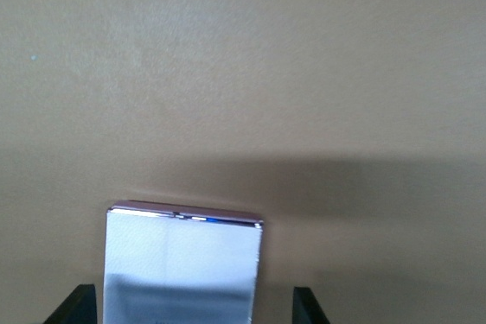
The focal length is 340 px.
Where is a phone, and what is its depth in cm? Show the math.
Position in the image: (180, 289)
Endpoints: (103, 282), (254, 299)
Apparent size = sqrt((254 - 103)**2 + (299 - 282)**2) = 152 px
Actual size ~ 7.5 cm
Depth = focal length * actual size / apparent size = 340 * 7.5 / 152 = 16.8 cm
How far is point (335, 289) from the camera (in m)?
0.173
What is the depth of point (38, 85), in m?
0.170
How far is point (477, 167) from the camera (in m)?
0.157
